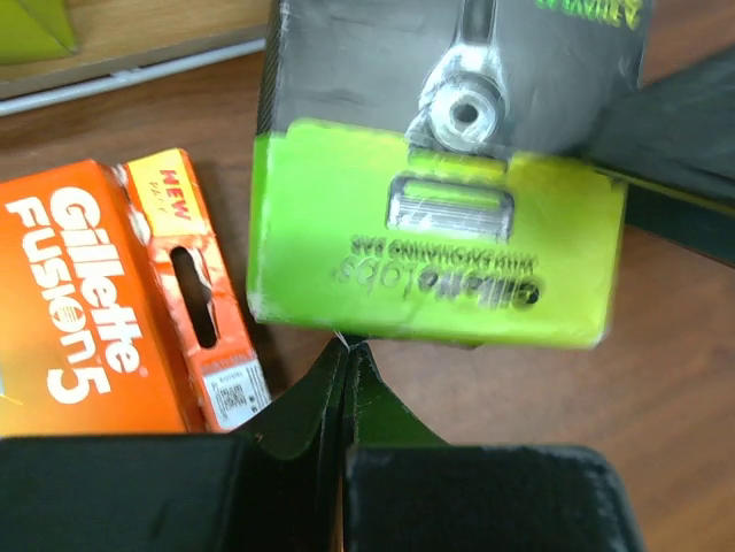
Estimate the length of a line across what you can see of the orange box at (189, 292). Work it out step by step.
Actual size ≈ 2.0 cm
Opposite edges: (167, 300), (227, 279)
Size in the image = √((227 − 167)² + (300 − 279)²) = 64 px
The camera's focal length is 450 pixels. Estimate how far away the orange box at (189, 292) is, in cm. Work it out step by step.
Depth = focal length × actual size ÷ size in the image = 450 × 2.0 ÷ 64 = 14.1 cm
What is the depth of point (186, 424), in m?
0.140
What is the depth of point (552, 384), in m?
0.184
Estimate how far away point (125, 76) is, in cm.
15.8
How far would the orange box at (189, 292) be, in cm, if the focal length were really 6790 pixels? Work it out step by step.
Depth = focal length × actual size ÷ size in the image = 6790 × 2.0 ÷ 64 = 212.2 cm
